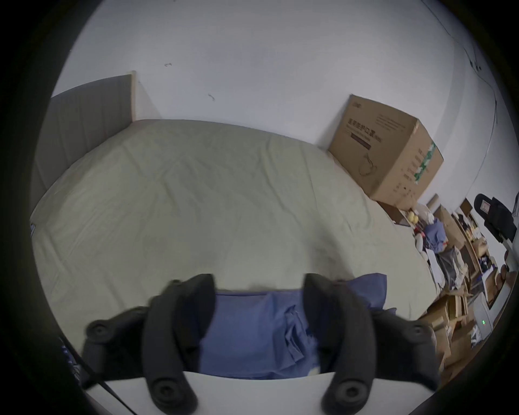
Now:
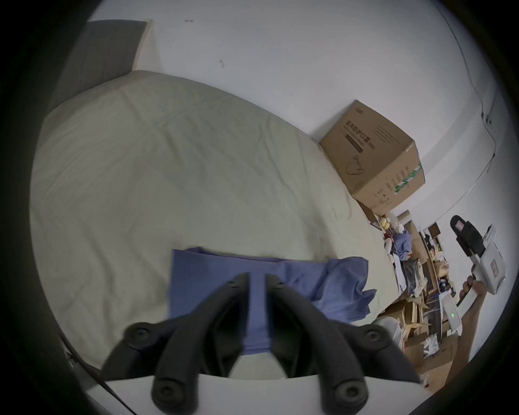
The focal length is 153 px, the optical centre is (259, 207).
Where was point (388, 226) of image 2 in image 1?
[417, 219]
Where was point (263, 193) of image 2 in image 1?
[261, 224]
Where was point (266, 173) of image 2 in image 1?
[264, 201]
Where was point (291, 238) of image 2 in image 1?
[292, 266]
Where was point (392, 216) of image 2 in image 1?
[420, 206]
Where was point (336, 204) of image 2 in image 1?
[350, 214]
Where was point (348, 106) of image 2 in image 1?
[345, 104]
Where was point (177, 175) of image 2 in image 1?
[175, 223]
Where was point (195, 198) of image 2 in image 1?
[191, 242]
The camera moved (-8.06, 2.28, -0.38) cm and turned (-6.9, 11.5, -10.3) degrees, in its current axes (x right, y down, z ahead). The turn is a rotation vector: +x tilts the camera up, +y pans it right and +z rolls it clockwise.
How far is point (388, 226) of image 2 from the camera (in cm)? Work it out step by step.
Same point in image 1: (417, 219)
Lens distortion: too large to triangulate
Depth: about 88.7 cm
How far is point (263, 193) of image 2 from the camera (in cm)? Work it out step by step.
Same point in image 1: (261, 224)
Lens distortion: small
Without the rotation = (261, 224) rotated by (6.9, -11.5, 10.3) degrees = (229, 203)
Shift in x = 229 - 263 = -34 px
Pixels from centre = 229 - 259 = -30 px
Depth = (focal length * move right - pixels from centre * move ahead) / shift = (153 * (-8.06) - (-30) * (-0.38)) / (-34) = (-1233.18 - 11.4) / (-34) = -1244.58 / (-34) = 36.6 cm
